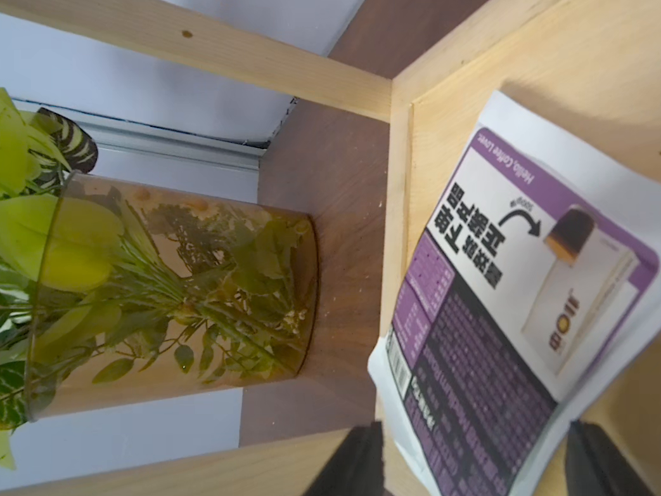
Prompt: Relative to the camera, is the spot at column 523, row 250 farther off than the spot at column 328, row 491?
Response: yep

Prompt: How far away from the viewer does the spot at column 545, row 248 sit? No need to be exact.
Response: Close to 0.10 m.

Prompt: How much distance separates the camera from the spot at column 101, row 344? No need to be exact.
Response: 0.32 m or so.

